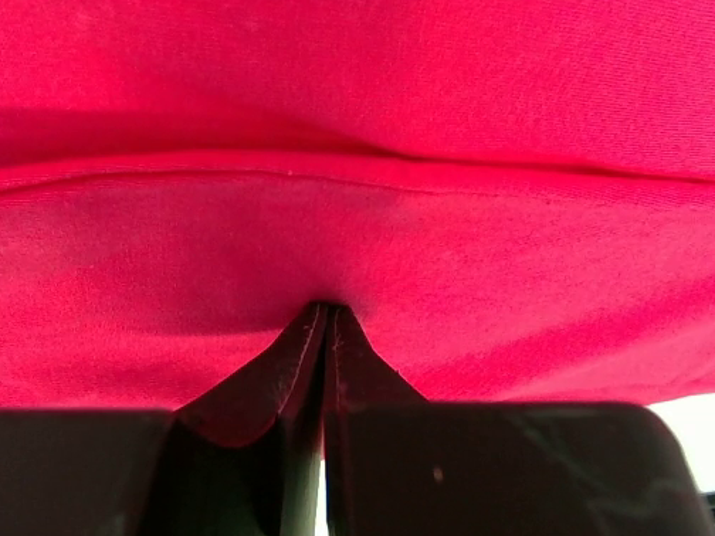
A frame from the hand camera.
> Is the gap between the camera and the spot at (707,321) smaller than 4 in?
no
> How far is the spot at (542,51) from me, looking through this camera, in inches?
4.0 in
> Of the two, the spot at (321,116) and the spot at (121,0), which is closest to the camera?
the spot at (121,0)
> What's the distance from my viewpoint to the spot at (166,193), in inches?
4.1 in
